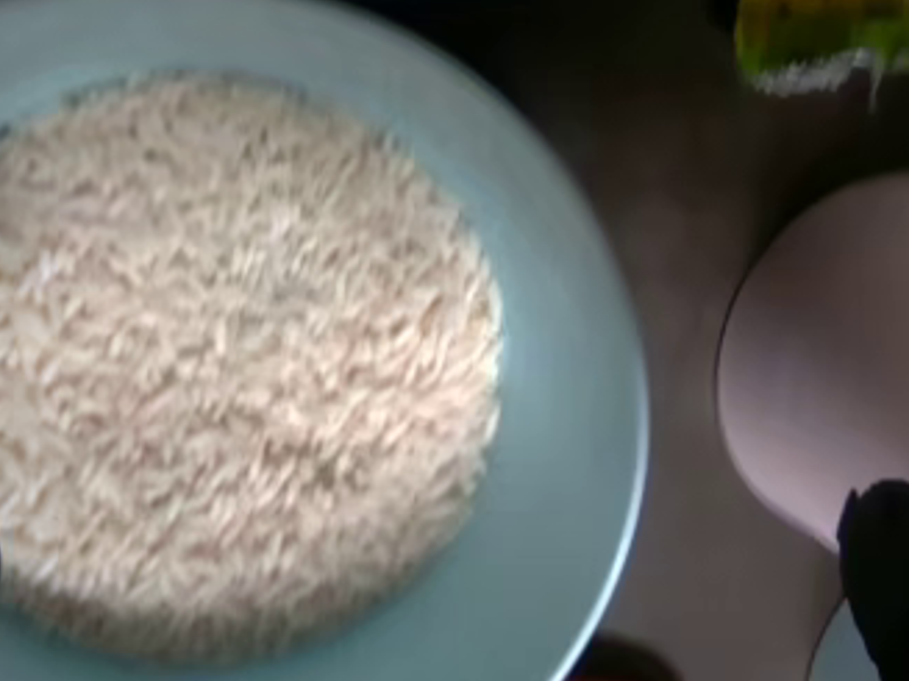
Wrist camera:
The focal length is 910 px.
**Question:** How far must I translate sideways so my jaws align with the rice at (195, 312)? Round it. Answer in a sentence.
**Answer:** The TCP must translate sideways to align with the rice at (195, 312), by 3 centimeters to the left.

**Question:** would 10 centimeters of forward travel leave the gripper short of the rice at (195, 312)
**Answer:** Nope

